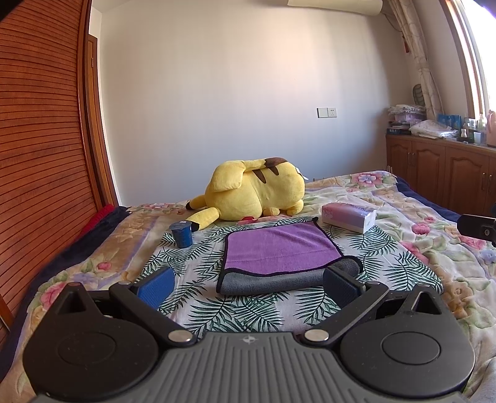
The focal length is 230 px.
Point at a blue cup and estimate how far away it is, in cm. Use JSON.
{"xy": [182, 235], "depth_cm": 65.1}
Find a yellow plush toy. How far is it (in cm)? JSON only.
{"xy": [257, 192], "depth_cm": 86.6}
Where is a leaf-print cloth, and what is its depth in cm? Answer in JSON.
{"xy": [248, 309], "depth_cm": 39.5}
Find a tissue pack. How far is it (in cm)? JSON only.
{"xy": [348, 216], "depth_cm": 63.3}
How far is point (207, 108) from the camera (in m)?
1.684
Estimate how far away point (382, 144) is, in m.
1.803
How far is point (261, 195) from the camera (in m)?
0.868
